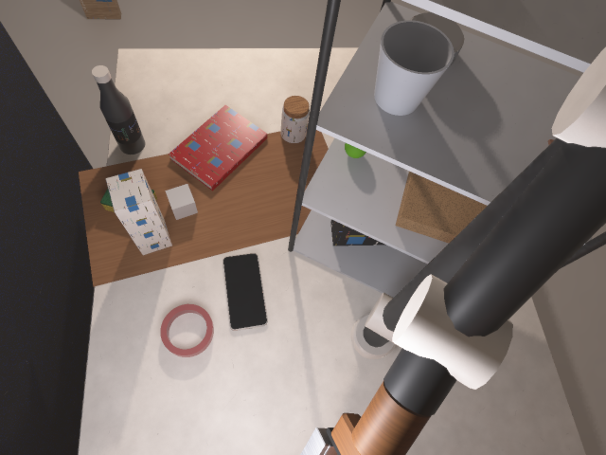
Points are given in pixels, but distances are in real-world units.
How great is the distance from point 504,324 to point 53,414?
1299mm

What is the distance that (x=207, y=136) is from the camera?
1.028m

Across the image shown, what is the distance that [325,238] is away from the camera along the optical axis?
3.122 ft

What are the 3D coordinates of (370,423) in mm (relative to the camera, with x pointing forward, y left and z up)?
(377, -60, -173)

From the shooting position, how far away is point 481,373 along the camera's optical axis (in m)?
0.332

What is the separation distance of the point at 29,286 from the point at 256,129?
721 millimetres

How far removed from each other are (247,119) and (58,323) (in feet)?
2.731

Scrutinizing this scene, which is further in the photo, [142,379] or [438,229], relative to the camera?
[142,379]

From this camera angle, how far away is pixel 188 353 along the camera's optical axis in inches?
31.71

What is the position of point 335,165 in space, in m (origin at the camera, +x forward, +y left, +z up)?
(0.785, -0.060, 0.114)

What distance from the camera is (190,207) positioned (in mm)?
925

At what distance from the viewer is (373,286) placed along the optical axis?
2.996 ft

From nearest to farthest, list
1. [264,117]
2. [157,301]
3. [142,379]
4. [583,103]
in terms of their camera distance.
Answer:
[583,103], [142,379], [157,301], [264,117]

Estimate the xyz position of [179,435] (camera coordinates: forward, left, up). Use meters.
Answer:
(0.766, 0.222, -0.374)

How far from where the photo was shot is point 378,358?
0.848m

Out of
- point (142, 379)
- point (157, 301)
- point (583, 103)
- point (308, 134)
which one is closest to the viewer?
point (583, 103)

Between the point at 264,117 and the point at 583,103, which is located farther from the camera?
the point at 264,117

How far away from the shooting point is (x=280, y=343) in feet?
2.796

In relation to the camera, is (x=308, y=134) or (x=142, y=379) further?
(x=142, y=379)

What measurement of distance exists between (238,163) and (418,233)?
474 millimetres

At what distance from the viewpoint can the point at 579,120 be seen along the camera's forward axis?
0.241m

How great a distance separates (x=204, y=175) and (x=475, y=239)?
0.709 meters

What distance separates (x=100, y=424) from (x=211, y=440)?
20.0cm
